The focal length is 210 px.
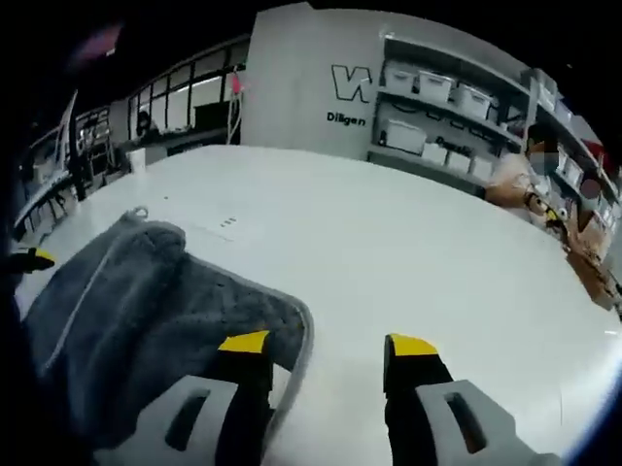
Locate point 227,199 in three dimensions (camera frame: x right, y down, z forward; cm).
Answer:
(-17.5, -7.8, 34.5)

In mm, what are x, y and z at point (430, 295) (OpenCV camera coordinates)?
(120, 60, 203)

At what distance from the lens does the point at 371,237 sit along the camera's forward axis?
29.0 centimetres

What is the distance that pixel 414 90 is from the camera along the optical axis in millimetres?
1384

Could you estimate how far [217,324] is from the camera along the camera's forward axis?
13.5cm

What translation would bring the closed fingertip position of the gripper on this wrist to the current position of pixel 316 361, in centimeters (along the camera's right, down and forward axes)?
(-1.6, 3.4, 0.8)

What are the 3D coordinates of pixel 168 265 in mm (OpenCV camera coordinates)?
(-150, 23, 158)

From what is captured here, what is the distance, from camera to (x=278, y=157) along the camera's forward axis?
0.654m

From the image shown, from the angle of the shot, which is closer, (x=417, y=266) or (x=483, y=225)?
(x=417, y=266)

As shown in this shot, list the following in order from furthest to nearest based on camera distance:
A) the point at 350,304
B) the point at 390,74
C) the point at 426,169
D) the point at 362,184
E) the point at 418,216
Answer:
the point at 426,169
the point at 390,74
the point at 362,184
the point at 418,216
the point at 350,304

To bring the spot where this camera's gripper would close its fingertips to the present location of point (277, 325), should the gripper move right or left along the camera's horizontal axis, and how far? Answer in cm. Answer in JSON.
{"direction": "left", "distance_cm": 4.7}

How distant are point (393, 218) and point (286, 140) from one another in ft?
7.913

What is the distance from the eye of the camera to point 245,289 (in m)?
0.176

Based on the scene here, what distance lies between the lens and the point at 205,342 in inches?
4.77

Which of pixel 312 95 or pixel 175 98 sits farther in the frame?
pixel 175 98

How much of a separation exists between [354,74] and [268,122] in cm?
120.9

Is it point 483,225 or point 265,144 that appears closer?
point 483,225

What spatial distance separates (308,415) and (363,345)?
73 mm

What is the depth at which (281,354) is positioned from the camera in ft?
0.440

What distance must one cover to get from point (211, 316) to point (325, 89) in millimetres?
2557

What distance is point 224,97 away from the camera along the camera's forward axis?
2623 mm

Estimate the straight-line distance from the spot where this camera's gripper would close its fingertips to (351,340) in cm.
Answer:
3.8

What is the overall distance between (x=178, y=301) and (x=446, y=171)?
2072 millimetres

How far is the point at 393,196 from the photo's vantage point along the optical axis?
0.449 metres

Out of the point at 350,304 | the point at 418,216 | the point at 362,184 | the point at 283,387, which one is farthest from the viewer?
the point at 362,184

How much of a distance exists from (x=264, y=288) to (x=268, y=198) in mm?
221

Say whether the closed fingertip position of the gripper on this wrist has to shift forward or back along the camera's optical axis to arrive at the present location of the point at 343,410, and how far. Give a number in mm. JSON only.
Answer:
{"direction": "back", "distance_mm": 23}
